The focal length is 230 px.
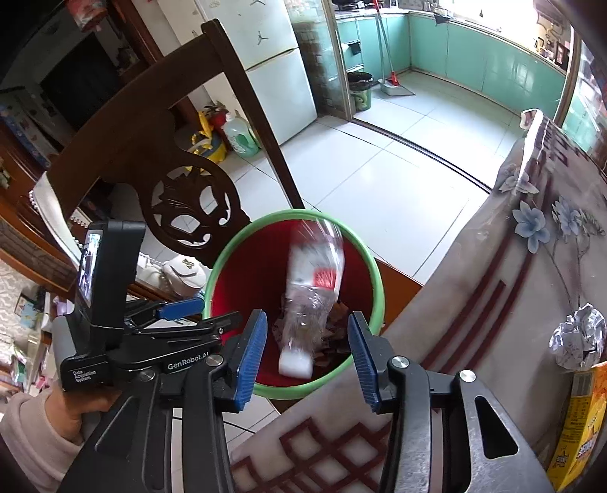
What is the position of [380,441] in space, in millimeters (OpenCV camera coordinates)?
(57, 138, 127)

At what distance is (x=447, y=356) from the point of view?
14.3 cm

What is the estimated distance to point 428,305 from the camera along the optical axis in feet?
0.571

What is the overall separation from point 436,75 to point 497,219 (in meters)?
2.661

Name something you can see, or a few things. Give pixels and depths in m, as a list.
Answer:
- table (493, 288): 0.153 m

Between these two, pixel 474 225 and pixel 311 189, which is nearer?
pixel 474 225

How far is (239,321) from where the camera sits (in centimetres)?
22.0

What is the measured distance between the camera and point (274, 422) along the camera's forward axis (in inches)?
6.77

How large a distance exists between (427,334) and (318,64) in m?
1.728

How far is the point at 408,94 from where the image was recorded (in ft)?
4.997

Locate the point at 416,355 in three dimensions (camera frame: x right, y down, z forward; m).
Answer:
(0.085, 0.075, 0.151)

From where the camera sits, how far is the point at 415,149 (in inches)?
47.67

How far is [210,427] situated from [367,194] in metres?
1.200

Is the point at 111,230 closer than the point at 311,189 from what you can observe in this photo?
Yes

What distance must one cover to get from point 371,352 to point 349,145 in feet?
4.841

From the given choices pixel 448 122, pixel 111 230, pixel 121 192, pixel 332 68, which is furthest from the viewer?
pixel 121 192

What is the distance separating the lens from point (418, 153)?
1.189m

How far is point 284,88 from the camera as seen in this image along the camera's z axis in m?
1.195
